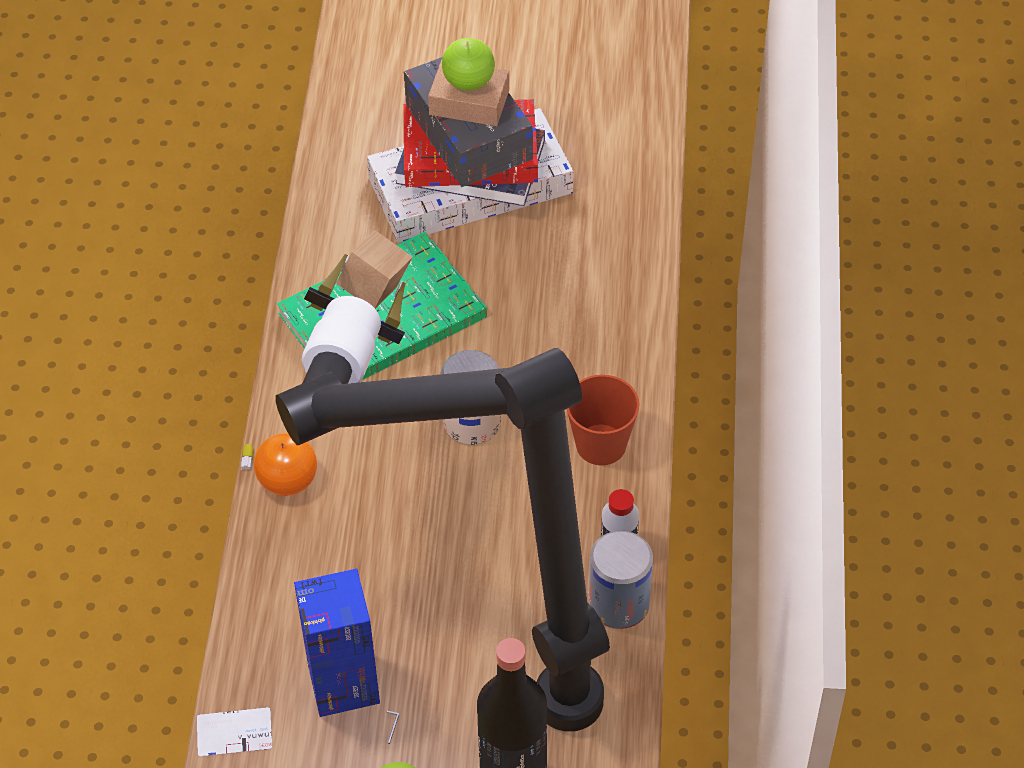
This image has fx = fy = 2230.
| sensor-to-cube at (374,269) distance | 2.60 m |
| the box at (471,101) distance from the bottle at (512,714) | 0.91 m |
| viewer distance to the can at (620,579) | 2.59 m |
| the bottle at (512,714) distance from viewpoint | 2.37 m |
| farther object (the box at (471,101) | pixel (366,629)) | The box at (471,101) |
